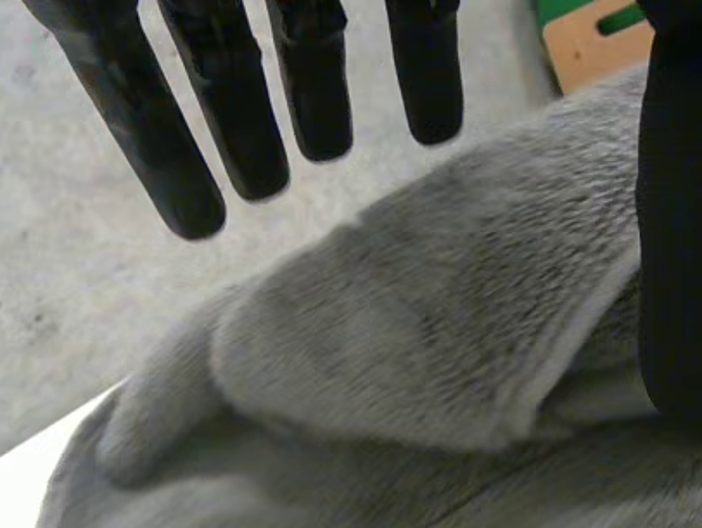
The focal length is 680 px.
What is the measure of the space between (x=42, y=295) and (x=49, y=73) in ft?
0.625

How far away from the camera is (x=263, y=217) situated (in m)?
0.741

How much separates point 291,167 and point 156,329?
25.2 centimetres

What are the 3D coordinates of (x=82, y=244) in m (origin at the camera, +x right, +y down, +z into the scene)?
(-0.225, -0.015, 0.603)

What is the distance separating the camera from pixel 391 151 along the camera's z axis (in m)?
0.908

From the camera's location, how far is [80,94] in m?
0.631

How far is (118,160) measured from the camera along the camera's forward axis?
0.644 m

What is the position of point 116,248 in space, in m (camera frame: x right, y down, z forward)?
(-0.204, -0.012, 0.624)

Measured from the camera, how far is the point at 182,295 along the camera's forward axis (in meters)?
0.657

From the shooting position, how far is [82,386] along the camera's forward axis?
0.576 m

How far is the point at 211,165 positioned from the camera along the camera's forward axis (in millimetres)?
710

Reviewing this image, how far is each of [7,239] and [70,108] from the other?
0.131 m

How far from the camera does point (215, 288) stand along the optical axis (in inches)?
26.81

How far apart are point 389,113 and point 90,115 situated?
0.405 metres

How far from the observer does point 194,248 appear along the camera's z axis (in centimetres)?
67.6

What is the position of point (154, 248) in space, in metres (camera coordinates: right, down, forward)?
(-0.178, -0.013, 0.648)
